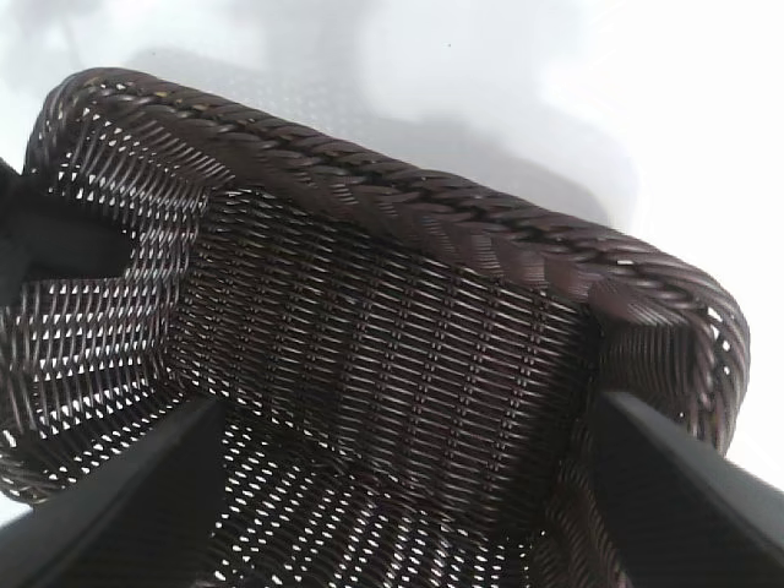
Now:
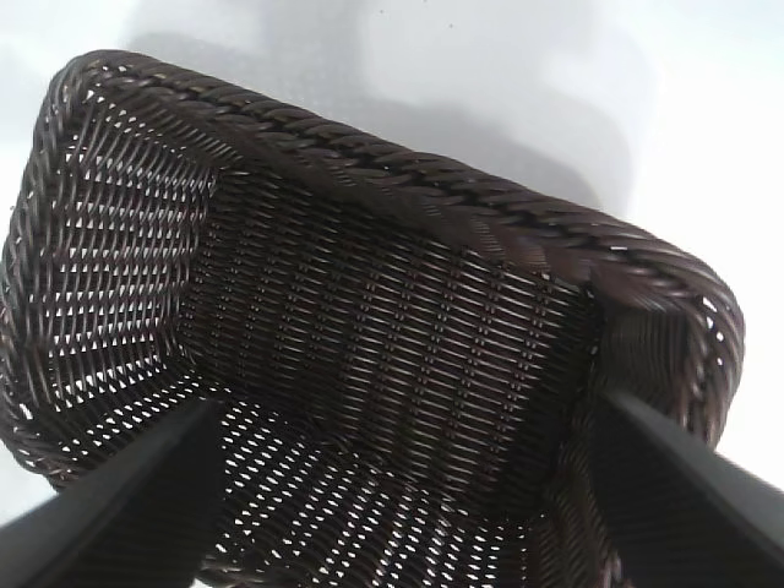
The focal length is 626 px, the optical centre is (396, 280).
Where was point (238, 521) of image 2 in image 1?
[236, 547]
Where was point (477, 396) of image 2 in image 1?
[475, 413]
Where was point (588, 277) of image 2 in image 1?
[587, 293]
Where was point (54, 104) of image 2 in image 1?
[48, 121]
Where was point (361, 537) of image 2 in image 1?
[363, 560]
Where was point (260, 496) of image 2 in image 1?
[257, 521]
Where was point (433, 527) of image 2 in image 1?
[433, 548]
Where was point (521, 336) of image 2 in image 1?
[519, 352]
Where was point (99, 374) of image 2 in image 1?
[86, 399]
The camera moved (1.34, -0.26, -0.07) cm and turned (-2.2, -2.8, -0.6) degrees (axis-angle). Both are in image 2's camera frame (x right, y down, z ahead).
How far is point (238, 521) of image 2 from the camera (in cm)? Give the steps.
In image 1: (236, 547)
Lens distortion: small
Corrected for the turn = (236, 547) rotated by (2.2, 2.8, 0.6) degrees = (268, 515)
Disparity in x = 268 - 238 = 30 px
Pixels from centre = 268 - 396 = -128 px
Depth = (focal length * move right - pixels from centre * move ahead) / disparity = (626 * 1.34 - (-128) * (-0.07)) / 30 = (838.84 - 8.96) / 30 = 829.88 / 30 = 27.7 cm
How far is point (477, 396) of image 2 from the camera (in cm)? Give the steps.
In image 1: (475, 413)
Lens distortion: small
Corrected for the turn = (475, 413) rotated by (2.2, 2.8, 0.6) degrees = (504, 390)
Disparity in x = 504 - 477 = 27 px
Pixels from centre = 504 - 396 = 108 px
Depth = (focal length * move right - pixels from centre * move ahead) / disparity = (626 * 1.34 - 108 * (-0.07)) / 27 = (838.84 - (-7.56)) / 27 = 846.4 / 27 = 31.3 cm
